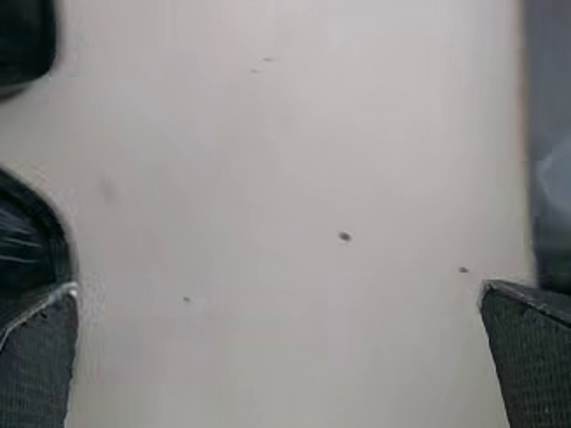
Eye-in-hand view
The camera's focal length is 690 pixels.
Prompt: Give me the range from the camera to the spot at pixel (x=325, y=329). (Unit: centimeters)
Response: 16.5 cm

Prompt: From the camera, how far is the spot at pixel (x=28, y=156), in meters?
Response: 0.147 m

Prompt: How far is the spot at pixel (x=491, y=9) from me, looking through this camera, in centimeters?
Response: 24.2 cm

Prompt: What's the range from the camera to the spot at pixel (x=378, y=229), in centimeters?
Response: 18.5 cm

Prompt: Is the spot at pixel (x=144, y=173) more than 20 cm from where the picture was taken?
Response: no

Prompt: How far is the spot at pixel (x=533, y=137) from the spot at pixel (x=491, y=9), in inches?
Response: 1.8 in

